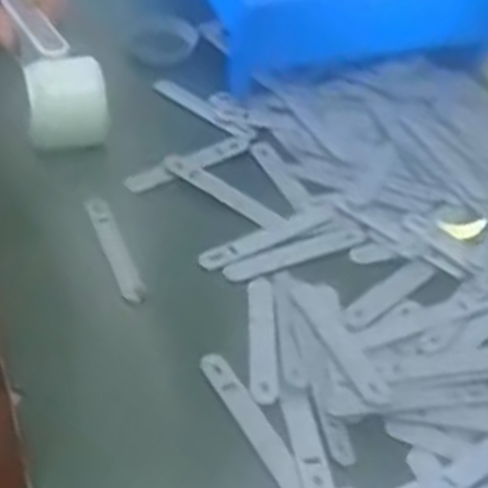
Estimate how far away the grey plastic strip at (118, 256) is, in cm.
53.4
